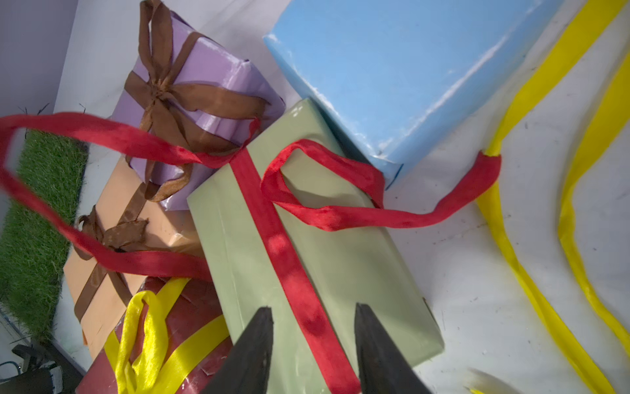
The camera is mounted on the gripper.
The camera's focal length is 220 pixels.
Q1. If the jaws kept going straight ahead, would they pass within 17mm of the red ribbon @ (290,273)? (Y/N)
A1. N

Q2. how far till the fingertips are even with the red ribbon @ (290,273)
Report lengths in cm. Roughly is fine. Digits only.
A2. 5

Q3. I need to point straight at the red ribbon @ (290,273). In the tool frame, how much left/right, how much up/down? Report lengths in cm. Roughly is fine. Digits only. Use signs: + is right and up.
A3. (-1, -2)

